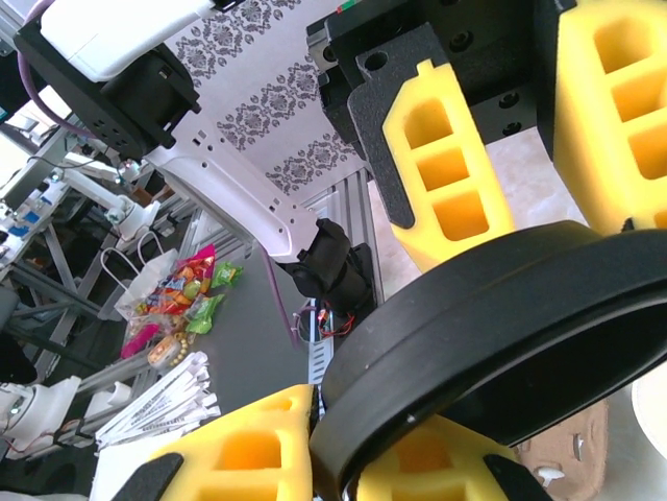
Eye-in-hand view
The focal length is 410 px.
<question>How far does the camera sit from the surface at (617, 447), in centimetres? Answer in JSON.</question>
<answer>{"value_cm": 32.7}</answer>
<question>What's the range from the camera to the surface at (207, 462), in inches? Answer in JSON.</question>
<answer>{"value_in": 2.5}</answer>
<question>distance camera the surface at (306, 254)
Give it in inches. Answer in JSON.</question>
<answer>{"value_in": 19.2}</answer>
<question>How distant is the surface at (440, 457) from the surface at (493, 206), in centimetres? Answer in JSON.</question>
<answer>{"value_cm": 5.2}</answer>
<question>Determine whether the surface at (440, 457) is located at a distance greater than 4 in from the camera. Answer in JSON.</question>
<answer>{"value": false}</answer>
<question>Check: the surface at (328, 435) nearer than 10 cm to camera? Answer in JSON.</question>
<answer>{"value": true}</answer>
